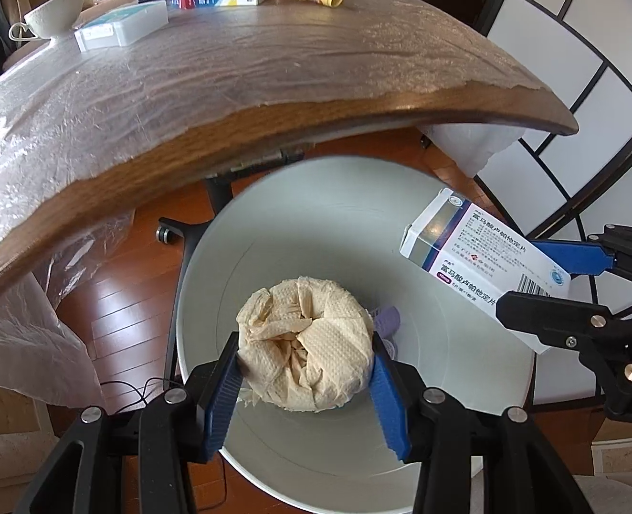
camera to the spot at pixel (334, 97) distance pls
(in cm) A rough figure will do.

Close to 12 cm.

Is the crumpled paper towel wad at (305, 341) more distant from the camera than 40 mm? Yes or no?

Yes

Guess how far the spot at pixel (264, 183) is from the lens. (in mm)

About 213 mm from the camera.

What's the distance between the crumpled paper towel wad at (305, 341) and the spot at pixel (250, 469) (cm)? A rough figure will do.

~10 cm

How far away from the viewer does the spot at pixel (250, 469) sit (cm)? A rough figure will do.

It's roughly 13 cm from the lens.

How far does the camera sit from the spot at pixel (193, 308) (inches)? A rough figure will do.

7 in, roughly.

